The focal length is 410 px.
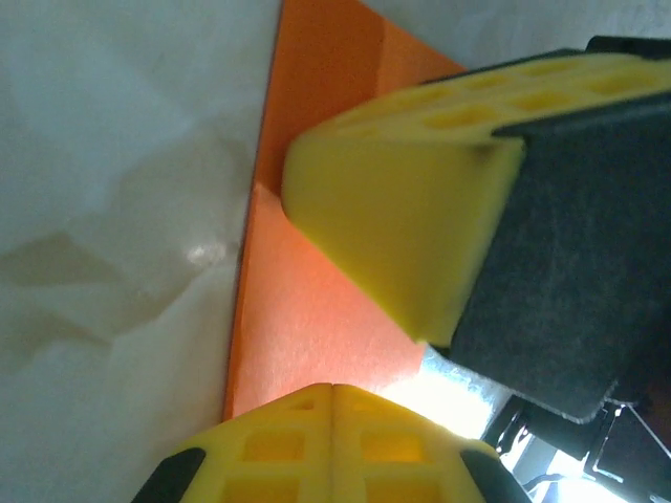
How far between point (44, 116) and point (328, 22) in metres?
0.05

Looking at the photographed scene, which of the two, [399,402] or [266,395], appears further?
[399,402]

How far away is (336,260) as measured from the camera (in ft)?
0.23

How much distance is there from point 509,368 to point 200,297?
5.4 cm

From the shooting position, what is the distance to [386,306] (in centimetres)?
6.7

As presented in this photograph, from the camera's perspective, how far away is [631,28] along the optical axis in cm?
24.1

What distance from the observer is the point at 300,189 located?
0.239ft

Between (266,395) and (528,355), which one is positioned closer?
(528,355)

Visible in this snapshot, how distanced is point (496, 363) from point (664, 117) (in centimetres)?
4.0

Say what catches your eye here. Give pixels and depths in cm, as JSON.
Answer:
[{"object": "orange sheet", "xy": [304, 315], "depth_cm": 10.0}]

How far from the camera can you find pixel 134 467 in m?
0.08

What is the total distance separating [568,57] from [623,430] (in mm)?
411

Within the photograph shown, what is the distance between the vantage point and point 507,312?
61 mm

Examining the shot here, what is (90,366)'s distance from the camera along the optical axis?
0.06 m

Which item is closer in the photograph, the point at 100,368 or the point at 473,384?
the point at 100,368

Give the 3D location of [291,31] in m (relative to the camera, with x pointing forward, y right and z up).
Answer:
(0.069, -0.006, 0.038)

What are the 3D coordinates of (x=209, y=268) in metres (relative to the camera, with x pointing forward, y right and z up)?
(0.074, -0.021, -0.002)

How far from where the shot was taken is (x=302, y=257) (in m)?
0.09
